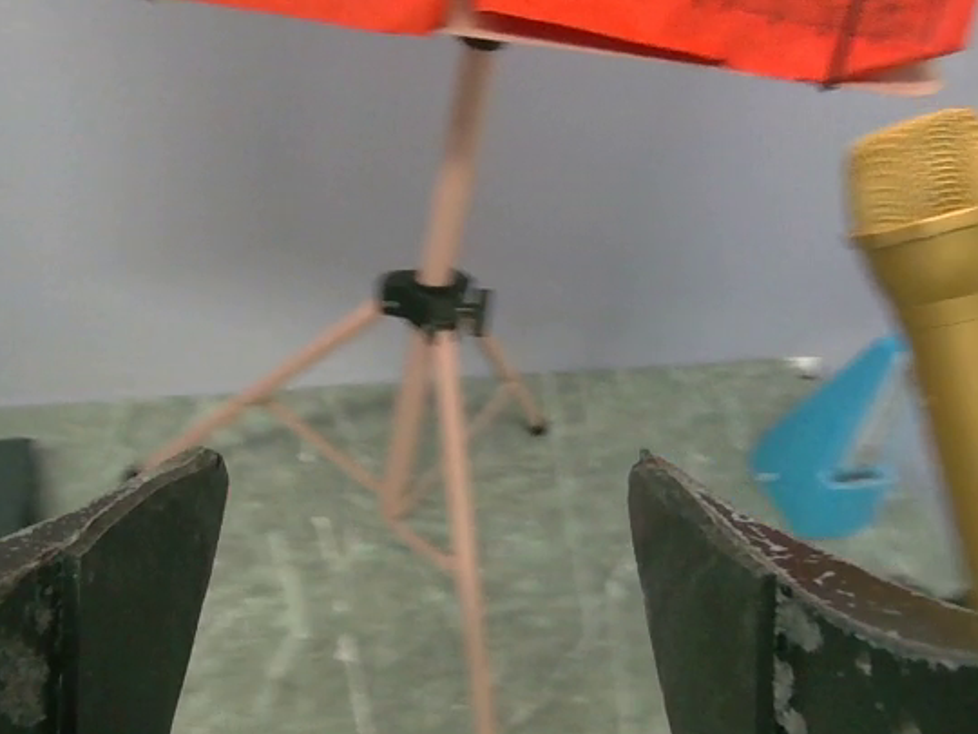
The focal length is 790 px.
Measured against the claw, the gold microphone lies right.
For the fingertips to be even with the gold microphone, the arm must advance 110 mm.
